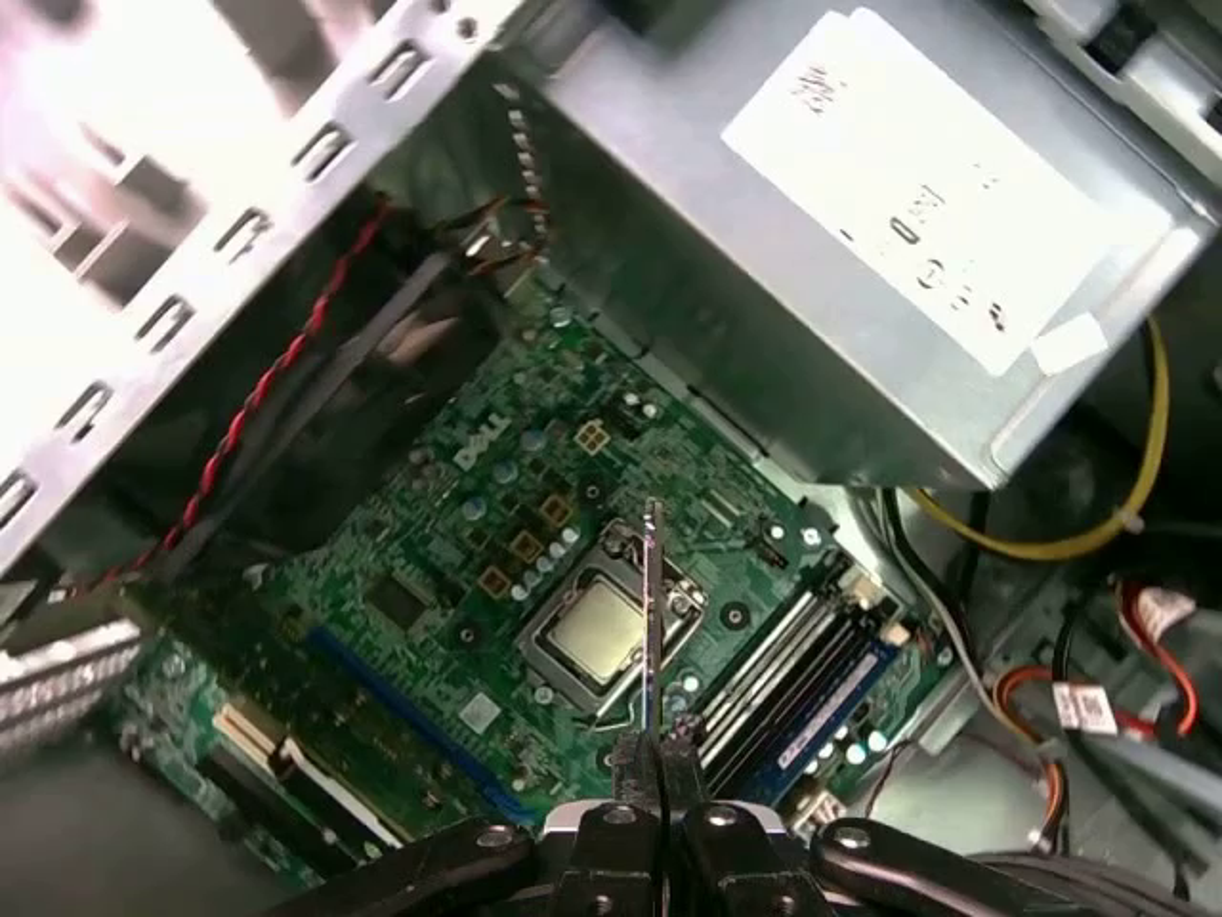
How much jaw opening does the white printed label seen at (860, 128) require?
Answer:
Close to 1.7 in.
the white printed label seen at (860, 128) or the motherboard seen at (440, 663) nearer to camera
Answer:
The white printed label.
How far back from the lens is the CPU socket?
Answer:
The depth is 11.5 in.
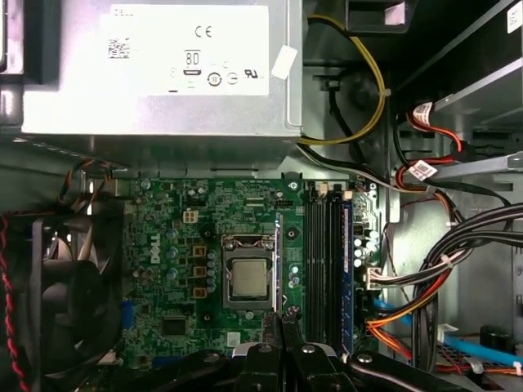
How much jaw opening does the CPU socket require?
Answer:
Close to 1.7 in.
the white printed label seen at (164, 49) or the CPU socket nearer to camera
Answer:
The white printed label.
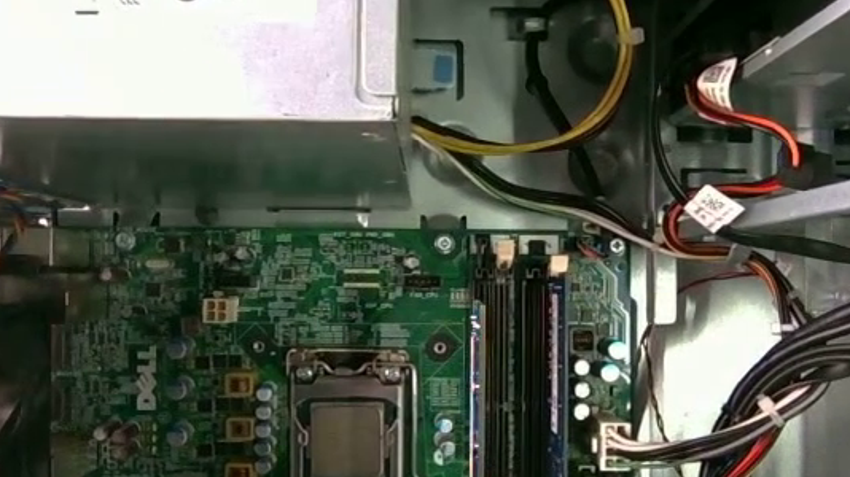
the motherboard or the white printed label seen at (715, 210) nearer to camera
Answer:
The white printed label.
